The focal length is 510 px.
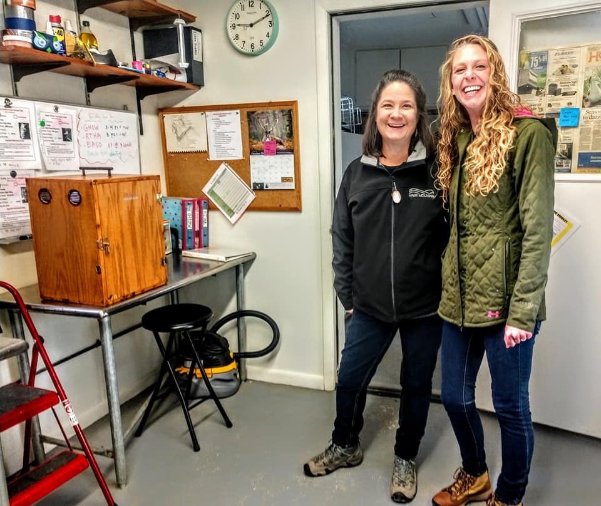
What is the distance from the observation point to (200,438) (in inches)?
95.6

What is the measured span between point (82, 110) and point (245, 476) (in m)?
1.81

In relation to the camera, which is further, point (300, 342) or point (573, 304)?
point (300, 342)

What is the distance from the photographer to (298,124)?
267 cm

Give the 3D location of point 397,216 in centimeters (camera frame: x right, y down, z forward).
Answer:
(35, -13, 182)

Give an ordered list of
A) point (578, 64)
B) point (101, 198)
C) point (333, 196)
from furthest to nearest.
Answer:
point (333, 196)
point (578, 64)
point (101, 198)

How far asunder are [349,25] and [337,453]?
3.15 meters

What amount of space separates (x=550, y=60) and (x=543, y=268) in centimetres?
120

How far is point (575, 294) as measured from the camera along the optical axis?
7.38 ft

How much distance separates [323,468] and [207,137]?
5.99ft

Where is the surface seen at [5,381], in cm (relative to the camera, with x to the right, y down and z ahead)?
(-122, 53, 210)

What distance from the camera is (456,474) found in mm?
1981

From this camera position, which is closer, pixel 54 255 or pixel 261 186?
pixel 54 255

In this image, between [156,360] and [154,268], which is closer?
[154,268]

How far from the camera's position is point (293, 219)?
279cm

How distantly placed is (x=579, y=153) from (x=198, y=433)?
216 centimetres

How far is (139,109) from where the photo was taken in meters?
2.81

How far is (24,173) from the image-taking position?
2.11 m

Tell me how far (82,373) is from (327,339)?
4.18 feet

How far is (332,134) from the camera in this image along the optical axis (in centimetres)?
266

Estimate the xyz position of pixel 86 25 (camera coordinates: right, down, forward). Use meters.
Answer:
(-0.95, -1.01, 2.25)

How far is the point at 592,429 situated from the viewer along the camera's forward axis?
7.65ft

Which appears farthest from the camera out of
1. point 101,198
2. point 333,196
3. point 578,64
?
point 333,196
